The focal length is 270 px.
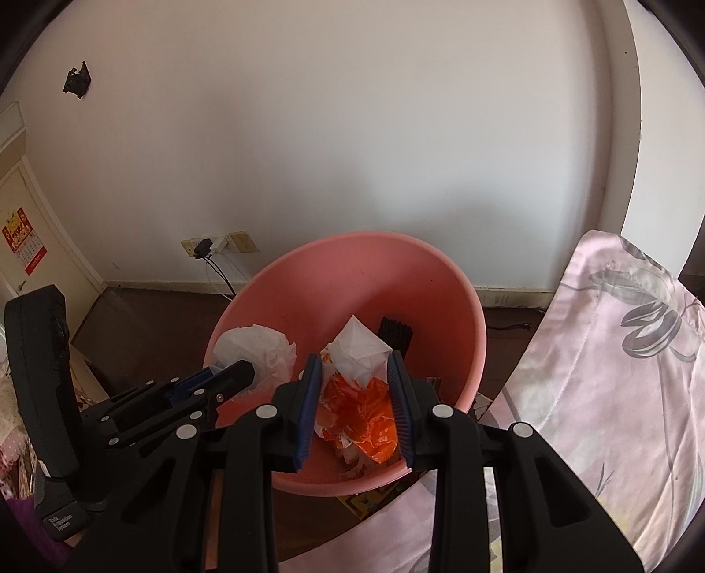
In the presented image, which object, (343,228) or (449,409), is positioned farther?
(343,228)

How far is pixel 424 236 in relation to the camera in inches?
25.17

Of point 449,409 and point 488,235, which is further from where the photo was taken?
point 488,235

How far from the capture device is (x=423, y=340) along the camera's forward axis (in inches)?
10.91

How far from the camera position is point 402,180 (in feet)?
1.787

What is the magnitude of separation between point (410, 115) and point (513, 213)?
30.3cm

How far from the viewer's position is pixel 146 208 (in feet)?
2.864

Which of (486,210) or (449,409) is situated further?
(486,210)

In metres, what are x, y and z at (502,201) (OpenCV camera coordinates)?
(0.319, -0.191, 0.495)

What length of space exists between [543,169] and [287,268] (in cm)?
51.1

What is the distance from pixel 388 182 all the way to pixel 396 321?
0.373 metres

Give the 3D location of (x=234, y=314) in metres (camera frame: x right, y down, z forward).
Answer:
(-0.113, 0.022, 0.243)

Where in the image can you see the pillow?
(617, 375)

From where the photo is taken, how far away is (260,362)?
0.576 ft

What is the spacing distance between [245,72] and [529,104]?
573mm

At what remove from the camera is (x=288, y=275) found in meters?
0.275

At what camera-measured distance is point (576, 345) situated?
0.144 meters

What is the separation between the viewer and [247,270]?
0.982 meters

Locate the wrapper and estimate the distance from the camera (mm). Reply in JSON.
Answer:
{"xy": [356, 396], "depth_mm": 119}
